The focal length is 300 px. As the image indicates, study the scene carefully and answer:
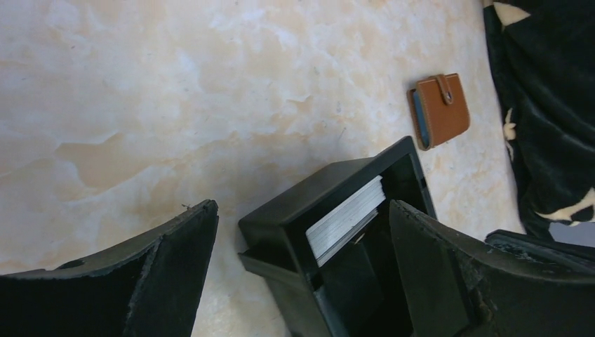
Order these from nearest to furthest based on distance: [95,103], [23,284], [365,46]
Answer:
[23,284] → [95,103] → [365,46]

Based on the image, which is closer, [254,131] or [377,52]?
[254,131]

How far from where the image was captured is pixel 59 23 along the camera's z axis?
0.157m

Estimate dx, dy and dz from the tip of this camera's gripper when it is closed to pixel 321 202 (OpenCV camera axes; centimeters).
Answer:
(1.0, -0.2, 0.6)

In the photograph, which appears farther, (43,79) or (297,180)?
(297,180)

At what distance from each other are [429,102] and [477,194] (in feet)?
0.612

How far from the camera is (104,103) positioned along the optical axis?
16.6cm

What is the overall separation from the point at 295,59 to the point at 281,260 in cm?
16.6

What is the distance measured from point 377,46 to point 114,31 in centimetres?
24.5

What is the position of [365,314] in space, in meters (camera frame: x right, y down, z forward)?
(0.057, 0.133, 0.276)

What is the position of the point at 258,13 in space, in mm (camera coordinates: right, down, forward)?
(-34, -120, 233)

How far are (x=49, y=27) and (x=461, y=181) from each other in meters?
0.442

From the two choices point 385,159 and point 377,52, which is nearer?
point 385,159

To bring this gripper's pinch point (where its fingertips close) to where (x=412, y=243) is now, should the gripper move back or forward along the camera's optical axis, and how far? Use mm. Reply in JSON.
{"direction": "back", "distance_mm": 33}

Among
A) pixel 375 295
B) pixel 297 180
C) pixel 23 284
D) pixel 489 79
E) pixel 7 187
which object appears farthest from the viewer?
pixel 489 79

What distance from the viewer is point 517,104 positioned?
1.643 ft

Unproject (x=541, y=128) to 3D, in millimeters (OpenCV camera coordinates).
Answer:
(386, -64, 484)

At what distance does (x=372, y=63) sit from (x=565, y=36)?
340 millimetres

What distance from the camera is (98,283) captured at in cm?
6.3

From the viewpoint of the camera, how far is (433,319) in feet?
0.323

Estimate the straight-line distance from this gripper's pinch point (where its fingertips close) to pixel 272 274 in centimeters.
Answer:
5.2

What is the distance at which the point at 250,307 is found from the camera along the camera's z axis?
21.0 centimetres

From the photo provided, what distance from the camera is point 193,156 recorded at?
19.4 cm

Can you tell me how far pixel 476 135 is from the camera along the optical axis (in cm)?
45.2

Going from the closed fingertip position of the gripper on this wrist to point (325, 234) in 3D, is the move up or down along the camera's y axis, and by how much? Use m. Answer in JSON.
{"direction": "down", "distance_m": 0.021}

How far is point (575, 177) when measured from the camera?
468 mm
